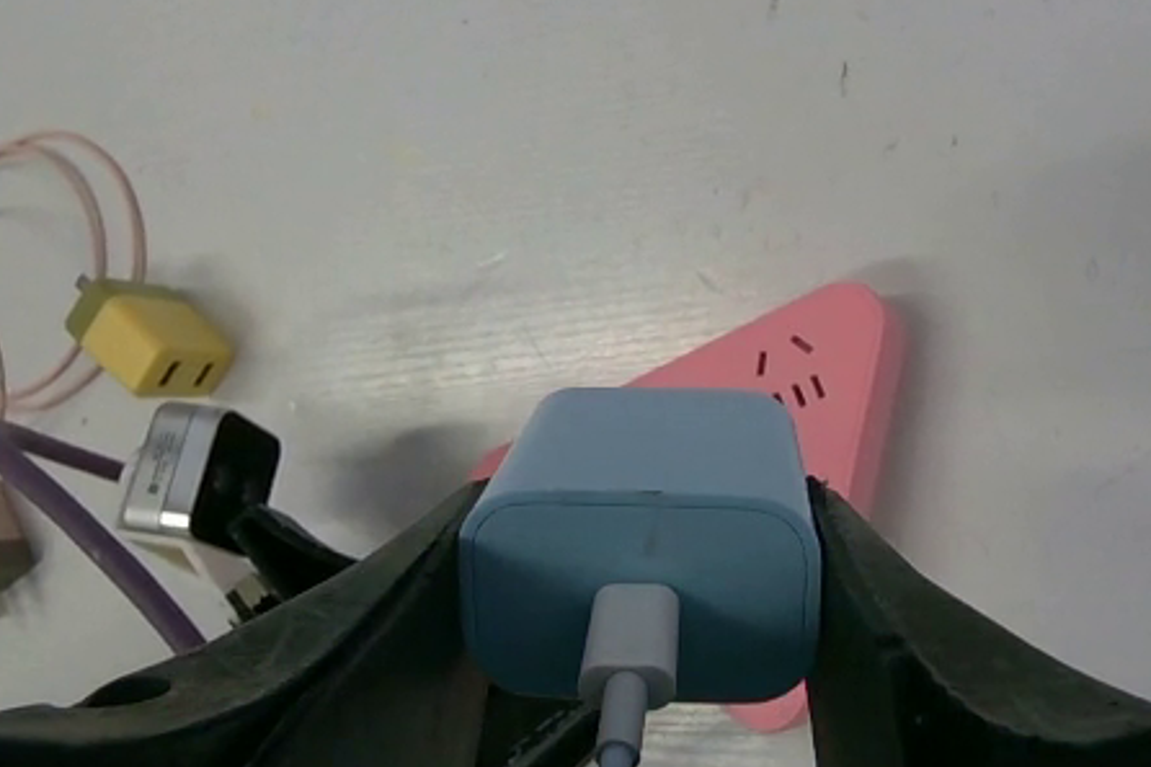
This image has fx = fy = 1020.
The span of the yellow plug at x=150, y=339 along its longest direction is 6.2 centimetres.
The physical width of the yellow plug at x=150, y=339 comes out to 4.3 centimetres.
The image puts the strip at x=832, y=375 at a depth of 30.1 centimetres.
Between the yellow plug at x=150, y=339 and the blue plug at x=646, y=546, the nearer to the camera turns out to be the blue plug.
